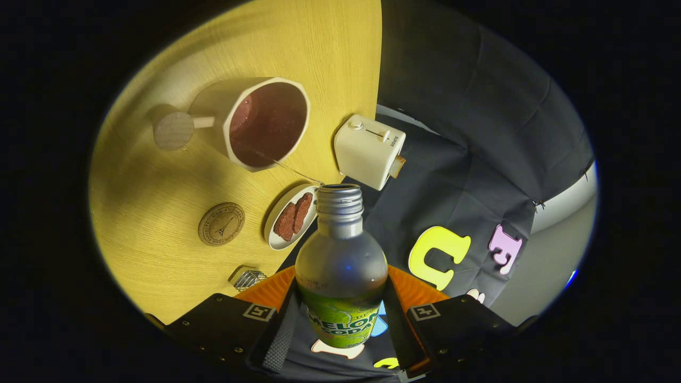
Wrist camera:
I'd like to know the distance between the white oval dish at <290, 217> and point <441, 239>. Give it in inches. Straight line: 26.6in.
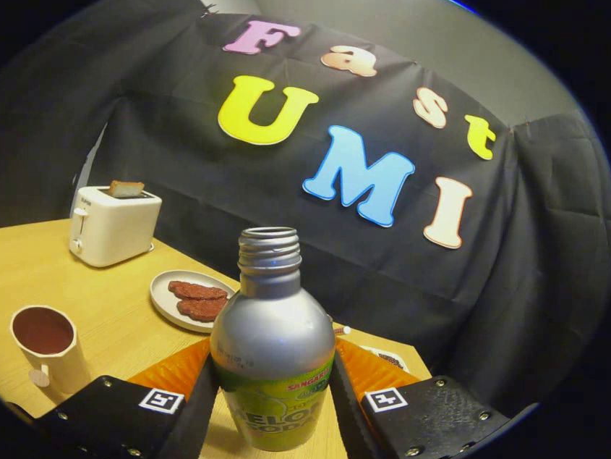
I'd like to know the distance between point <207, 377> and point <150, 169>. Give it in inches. Straight line: 34.2in.
